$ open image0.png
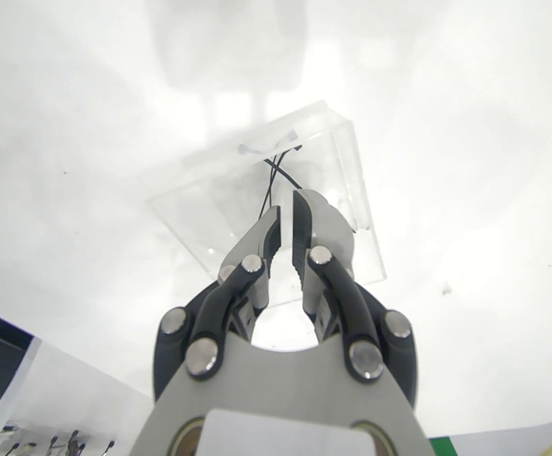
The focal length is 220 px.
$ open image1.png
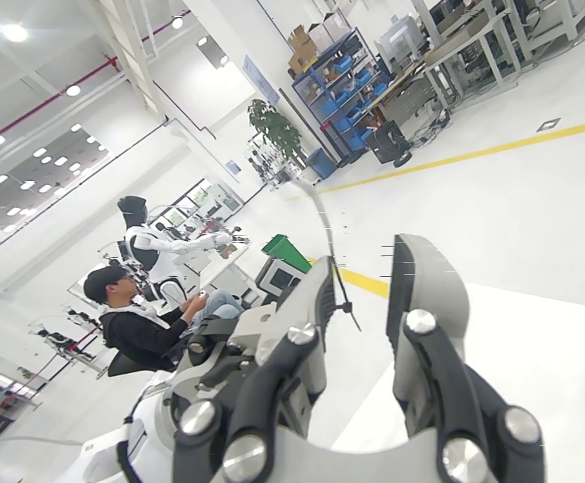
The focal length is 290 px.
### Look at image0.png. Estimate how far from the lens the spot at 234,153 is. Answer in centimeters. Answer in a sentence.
Its depth is about 12.2 cm.

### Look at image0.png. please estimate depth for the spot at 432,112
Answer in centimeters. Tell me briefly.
Looks like 10.5 cm.

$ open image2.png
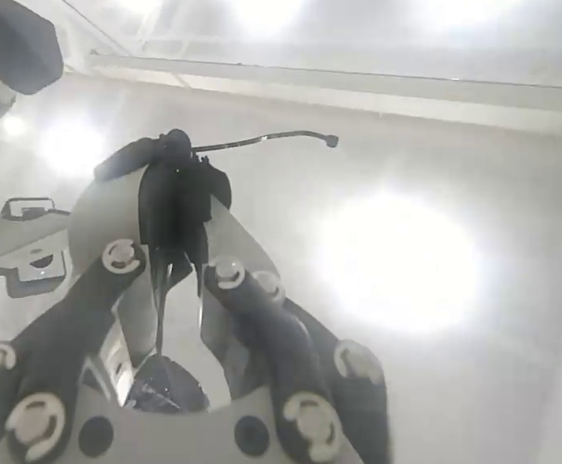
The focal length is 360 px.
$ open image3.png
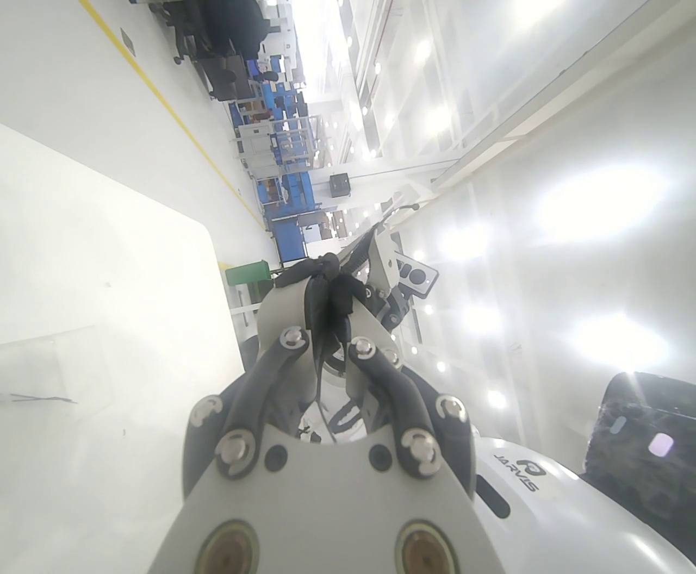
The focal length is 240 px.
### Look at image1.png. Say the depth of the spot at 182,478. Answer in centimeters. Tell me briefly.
6.4 cm from the camera.

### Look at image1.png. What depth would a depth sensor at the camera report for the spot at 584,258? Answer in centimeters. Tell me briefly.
Approximately 96.2 cm.

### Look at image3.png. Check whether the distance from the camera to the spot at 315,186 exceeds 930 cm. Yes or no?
No

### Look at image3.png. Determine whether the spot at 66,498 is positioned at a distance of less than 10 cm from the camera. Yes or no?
No

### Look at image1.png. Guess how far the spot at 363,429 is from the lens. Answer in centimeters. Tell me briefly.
Estimated at 42.3 cm.

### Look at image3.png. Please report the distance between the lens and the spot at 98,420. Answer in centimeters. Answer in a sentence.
Its depth is about 29.8 cm.

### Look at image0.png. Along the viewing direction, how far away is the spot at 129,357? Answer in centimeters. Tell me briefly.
About 28.2 cm.

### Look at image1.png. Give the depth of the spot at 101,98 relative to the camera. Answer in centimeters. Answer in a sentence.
The camera is 668.8 cm from the spot at 101,98.

